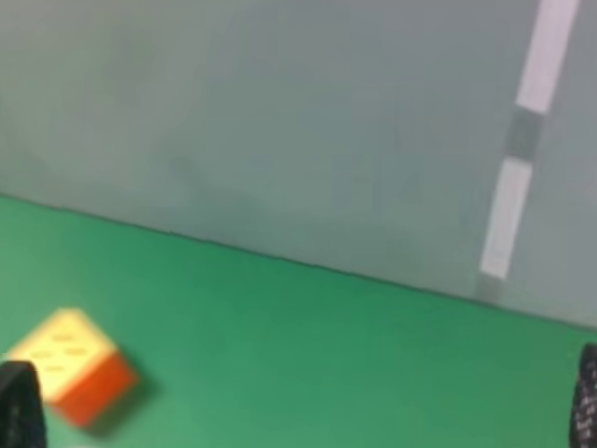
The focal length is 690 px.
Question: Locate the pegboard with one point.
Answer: not visible

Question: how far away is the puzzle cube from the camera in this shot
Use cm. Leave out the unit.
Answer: 47.5

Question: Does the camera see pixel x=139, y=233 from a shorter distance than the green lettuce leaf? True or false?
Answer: not in the image

